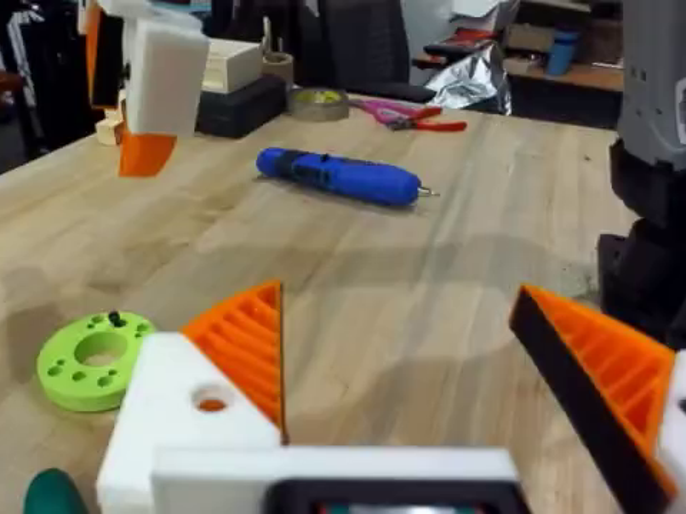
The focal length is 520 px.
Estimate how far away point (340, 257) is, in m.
0.518
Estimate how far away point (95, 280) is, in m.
0.482
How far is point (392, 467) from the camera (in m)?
0.104
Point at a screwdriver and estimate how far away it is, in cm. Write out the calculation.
Pixel: (376, 183)
Opposite edges: (258, 159), (436, 194)
Size in pixels = sqrt((436 - 258)^2 + (194 - 159)^2) = 181 px
Actual size ≈ 22.3 cm
Depth = focal length * actual size / size in pixels = 520 * 22.3 / 181 = 64.1 cm
